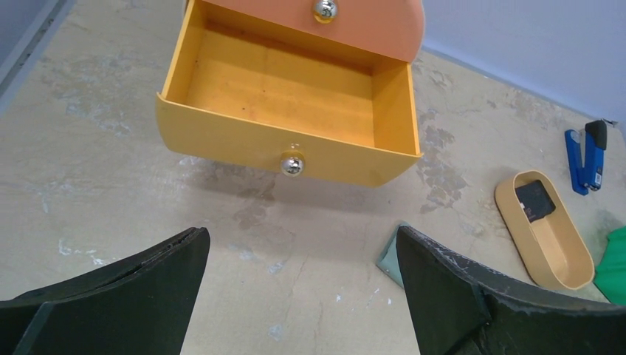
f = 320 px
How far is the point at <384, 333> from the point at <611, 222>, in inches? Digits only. 21.8
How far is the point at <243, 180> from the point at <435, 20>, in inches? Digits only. 18.6
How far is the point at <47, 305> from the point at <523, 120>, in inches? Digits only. 30.0
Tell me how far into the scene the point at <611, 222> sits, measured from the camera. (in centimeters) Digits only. 61.6
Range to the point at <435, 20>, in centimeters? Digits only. 58.9
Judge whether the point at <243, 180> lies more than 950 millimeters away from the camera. no
